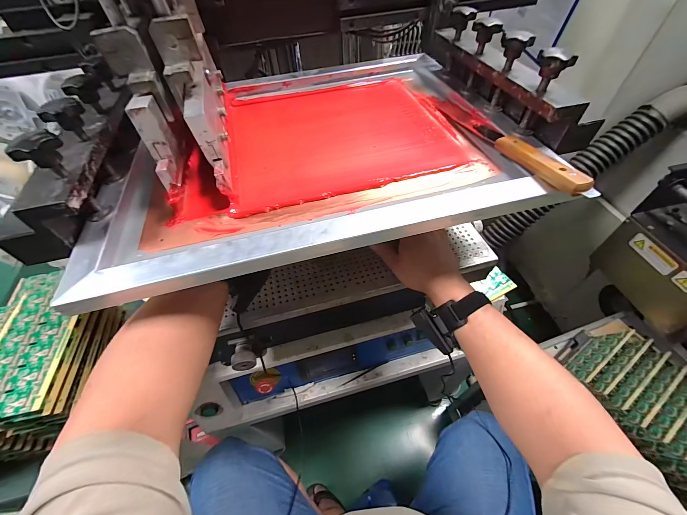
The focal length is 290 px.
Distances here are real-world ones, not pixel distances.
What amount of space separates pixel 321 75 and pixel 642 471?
2.140 ft

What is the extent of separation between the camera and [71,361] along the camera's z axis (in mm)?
385

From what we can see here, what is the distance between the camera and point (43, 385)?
34.7 cm

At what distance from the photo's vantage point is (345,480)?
3.707ft

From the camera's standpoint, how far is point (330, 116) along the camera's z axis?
454 mm

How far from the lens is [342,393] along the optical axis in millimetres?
676

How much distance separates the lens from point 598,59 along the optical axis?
65.3 centimetres

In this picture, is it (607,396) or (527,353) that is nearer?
(527,353)

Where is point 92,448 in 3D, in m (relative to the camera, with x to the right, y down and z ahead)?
(-0.198, 0.151, 0.230)

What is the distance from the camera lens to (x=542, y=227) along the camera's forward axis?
1170 millimetres

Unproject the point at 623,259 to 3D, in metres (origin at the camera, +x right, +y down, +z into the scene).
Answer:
(0.706, 0.005, 0.734)

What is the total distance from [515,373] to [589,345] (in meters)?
0.520

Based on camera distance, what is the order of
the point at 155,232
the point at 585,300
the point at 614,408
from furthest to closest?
1. the point at 585,300
2. the point at 614,408
3. the point at 155,232

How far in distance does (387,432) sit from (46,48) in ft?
4.624

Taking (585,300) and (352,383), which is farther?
(585,300)

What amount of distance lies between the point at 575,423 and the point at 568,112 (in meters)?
0.321

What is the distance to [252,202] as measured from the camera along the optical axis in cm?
32.8

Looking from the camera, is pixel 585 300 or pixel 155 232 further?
pixel 585 300

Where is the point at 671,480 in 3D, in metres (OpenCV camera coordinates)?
(0.595, 0.404, 0.527)

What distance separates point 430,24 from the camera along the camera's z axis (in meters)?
0.554

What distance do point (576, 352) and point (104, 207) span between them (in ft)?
3.006

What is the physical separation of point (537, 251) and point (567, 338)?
0.608 metres

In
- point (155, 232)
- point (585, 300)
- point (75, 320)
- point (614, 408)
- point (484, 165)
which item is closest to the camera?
point (155, 232)
